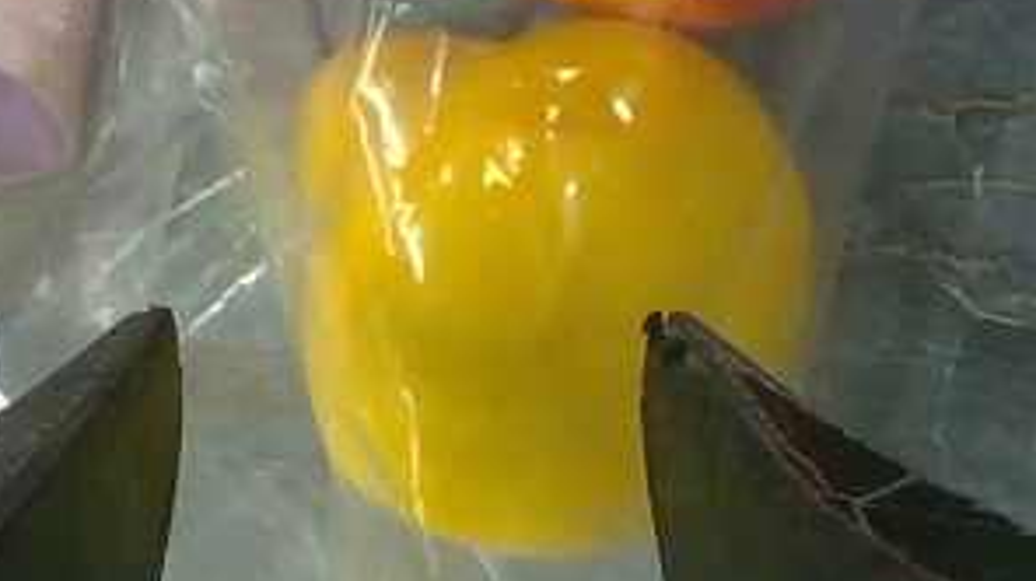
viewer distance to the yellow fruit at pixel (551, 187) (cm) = 17
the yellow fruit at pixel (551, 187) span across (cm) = 7
